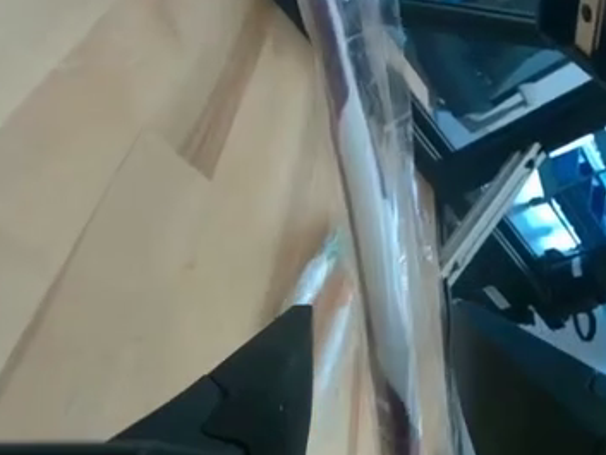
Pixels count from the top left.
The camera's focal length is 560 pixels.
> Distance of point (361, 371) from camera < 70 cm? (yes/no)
Yes.
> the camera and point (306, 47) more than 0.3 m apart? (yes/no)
Yes.
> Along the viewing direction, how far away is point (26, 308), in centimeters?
19.0 cm.
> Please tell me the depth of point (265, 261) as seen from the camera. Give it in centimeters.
29.9 cm.
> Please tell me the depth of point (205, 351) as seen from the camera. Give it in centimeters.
24.3 cm.
